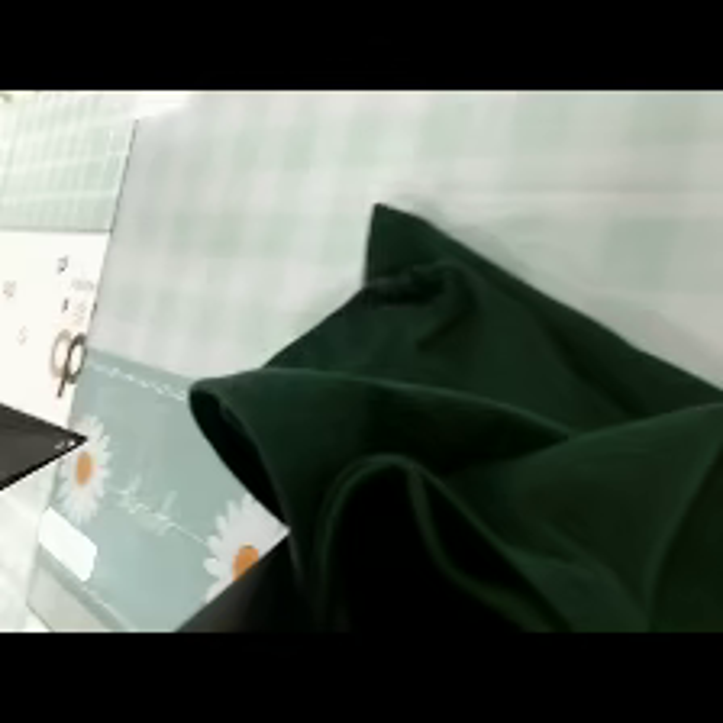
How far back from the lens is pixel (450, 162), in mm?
505 millimetres

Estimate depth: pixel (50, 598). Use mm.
837 millimetres

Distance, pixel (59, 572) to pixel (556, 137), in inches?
26.6 inches

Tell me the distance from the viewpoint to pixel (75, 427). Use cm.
86.1 centimetres

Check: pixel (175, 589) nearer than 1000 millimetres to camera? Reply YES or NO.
YES

